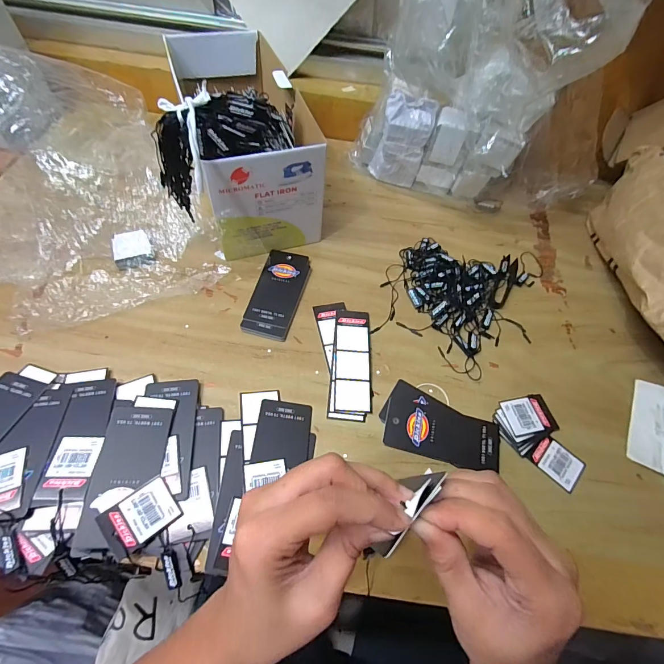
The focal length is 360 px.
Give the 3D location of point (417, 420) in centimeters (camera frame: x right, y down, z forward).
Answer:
(8.3, 8.7, 35.3)

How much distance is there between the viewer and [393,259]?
1.540 feet

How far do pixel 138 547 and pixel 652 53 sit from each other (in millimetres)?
793

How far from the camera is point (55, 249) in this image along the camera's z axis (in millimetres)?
409

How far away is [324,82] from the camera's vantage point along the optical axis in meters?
0.57

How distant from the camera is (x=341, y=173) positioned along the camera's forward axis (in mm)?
555

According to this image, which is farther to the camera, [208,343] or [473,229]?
[473,229]

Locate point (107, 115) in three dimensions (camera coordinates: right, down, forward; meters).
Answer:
(-0.329, -0.317, 0.530)

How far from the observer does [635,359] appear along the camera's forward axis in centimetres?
41.6

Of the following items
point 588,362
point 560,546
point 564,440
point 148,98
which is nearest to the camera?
point 560,546

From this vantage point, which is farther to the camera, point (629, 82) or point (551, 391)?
point (629, 82)

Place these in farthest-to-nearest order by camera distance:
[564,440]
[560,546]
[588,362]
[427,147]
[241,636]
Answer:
[427,147] → [588,362] → [564,440] → [560,546] → [241,636]

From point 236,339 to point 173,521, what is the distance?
177mm

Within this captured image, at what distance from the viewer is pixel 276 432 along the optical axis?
335mm

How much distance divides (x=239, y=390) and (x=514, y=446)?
0.894 feet

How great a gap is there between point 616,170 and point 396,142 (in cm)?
33.9

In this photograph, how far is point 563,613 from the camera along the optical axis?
0.485 feet

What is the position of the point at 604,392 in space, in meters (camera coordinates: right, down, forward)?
(0.293, 0.065, 0.390)

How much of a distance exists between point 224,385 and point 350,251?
0.771 feet

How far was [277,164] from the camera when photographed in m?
0.36

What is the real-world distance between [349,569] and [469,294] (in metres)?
0.35

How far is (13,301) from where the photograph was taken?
38.6 centimetres

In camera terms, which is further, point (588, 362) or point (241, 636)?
point (588, 362)
